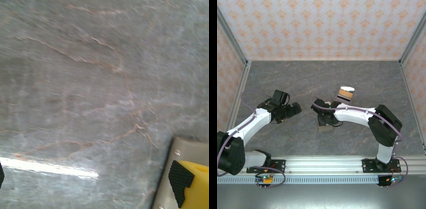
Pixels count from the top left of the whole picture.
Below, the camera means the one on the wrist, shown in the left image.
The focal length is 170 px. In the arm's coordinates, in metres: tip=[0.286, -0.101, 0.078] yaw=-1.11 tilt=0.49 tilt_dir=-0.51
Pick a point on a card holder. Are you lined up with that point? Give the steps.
Card holder: at (194, 152)
Going straight down, the gripper lands at: (55, 131)
Gap right in the picture ≈ 0.174 m
Gap up in the picture ≈ -0.052 m
Picture right, in the arm's axes = (cos(yaw), sin(yaw)) = (cos(-1.11), sin(-1.11)) = (0.445, -0.896)
Picture up, in the arm's axes = (-sin(yaw), cos(yaw)) = (0.896, 0.445)
Move = gap right × picture right + gap up × picture up = 0.174 × (0.445, -0.896) + (-0.052) × (0.896, 0.445) = (0.031, -0.179) m
New position = tip + move = (0.286, -0.101) + (0.031, -0.179) = (0.317, -0.280) m
Length of the move = √(0.031² + (-0.179)²) = 0.182 m
Lined up (within 0.02 m)? 0.182 ≥ 0.02, so no
